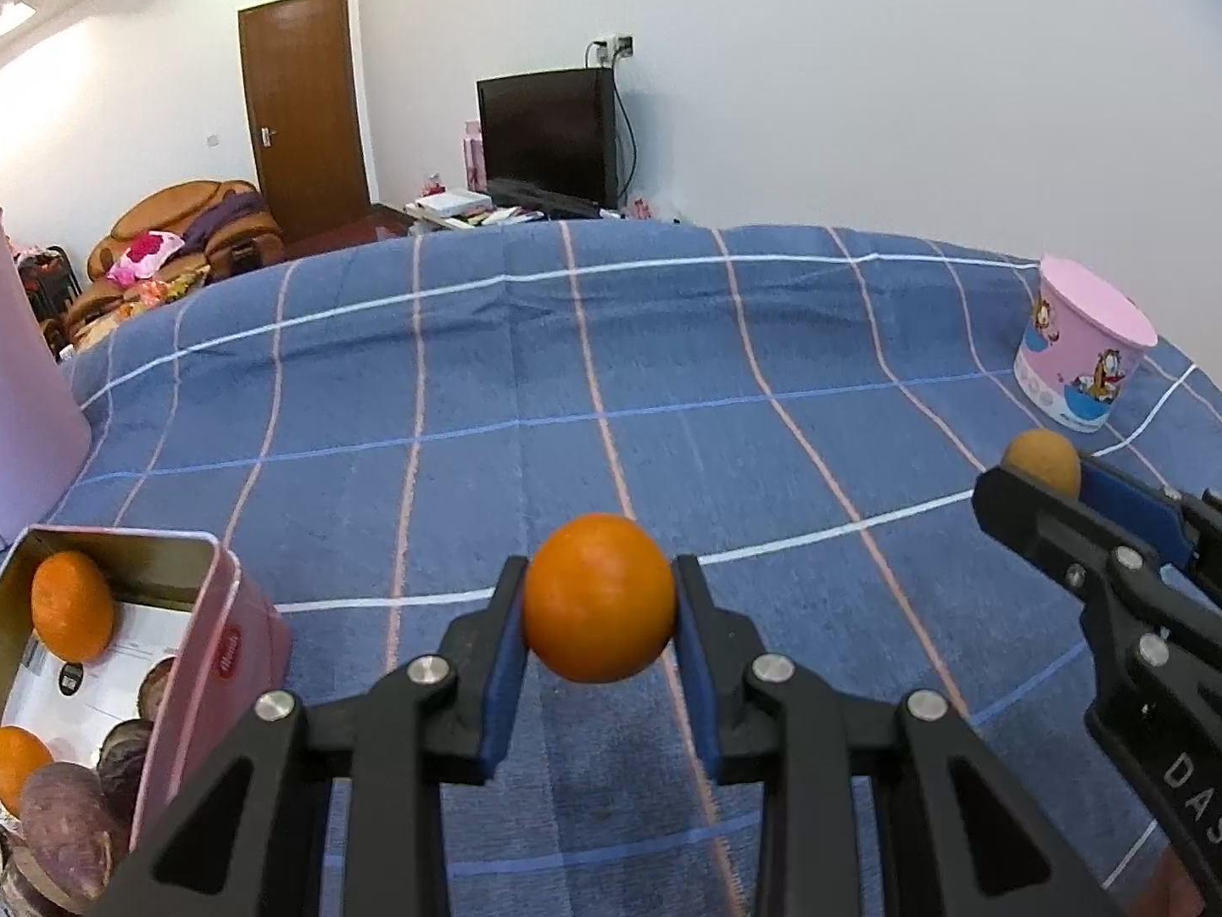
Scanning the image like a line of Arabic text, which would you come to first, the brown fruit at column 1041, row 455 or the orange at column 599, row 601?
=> The brown fruit.
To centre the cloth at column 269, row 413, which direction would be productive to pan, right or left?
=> Left.
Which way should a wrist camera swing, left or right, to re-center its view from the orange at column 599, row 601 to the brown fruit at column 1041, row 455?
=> Right.
